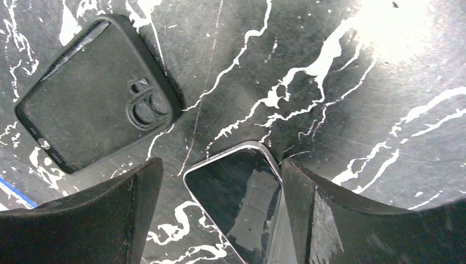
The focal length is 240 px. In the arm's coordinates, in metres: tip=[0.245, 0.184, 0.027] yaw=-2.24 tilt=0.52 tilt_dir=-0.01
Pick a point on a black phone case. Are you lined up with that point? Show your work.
Black phone case: at (101, 101)
Spot straight below the gripper: (227, 152)
Gap right in the image ≈ -0.099 m
Gap up in the image ≈ 0.025 m
Image right, in the arm's axes = (cos(yaw), sin(yaw)) = (cos(-2.24), sin(-2.24)) = (-0.620, -0.784)
Image up, in the arm's axes = (-sin(yaw), cos(yaw)) = (0.784, -0.620)
Move = gap right × image right + gap up × image up = -0.099 × (-0.620, -0.784) + 0.025 × (0.784, -0.620) = (0.081, 0.062) m
New position = tip + move = (0.245, 0.184) + (0.081, 0.062) = (0.326, 0.246) m
Length of the move = √(0.081² + 0.062²) = 0.102 m
Lined up (within 0.02 m)? 0.102 ≥ 0.02, so no
